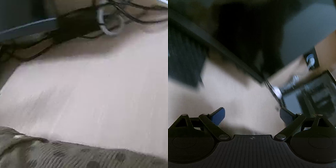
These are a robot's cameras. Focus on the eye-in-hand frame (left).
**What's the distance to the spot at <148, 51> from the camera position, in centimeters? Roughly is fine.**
36 centimeters

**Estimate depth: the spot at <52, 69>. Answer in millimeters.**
416 millimeters

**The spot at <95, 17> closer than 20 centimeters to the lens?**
No

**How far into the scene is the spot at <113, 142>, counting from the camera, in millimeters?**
244 millimeters

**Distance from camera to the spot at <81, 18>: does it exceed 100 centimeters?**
No

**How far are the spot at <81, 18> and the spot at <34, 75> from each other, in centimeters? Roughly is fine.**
15 centimeters

